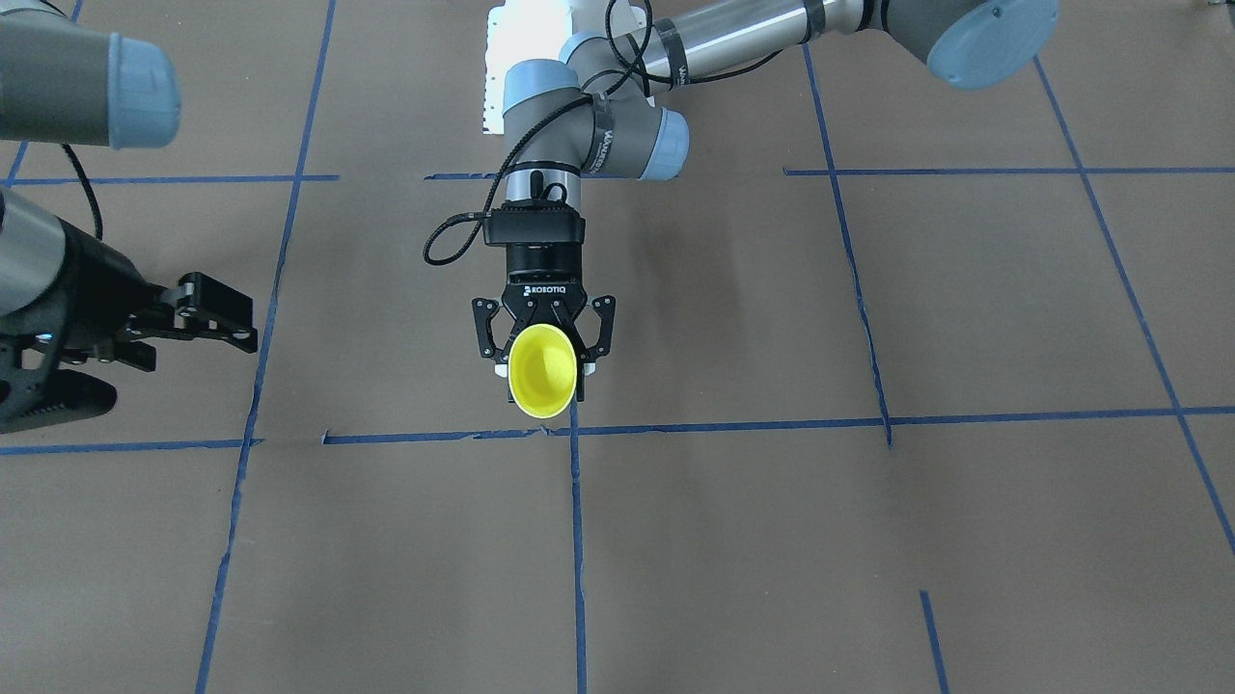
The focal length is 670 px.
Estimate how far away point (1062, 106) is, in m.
1.10
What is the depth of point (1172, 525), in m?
0.82
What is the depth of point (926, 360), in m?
0.89
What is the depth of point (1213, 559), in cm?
80.6
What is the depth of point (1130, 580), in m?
0.79
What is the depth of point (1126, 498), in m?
0.83
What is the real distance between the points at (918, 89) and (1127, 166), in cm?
34.7
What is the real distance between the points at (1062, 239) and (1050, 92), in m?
0.30
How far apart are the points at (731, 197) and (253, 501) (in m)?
0.76
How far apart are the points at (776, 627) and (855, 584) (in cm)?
10.8
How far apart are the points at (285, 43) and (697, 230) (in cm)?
73.5
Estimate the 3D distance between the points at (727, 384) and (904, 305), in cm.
28.3
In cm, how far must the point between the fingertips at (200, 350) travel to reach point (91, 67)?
23.3
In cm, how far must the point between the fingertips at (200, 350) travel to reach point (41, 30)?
25.4
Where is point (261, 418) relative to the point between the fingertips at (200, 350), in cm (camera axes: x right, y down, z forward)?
-8.0, 8.4, 24.8
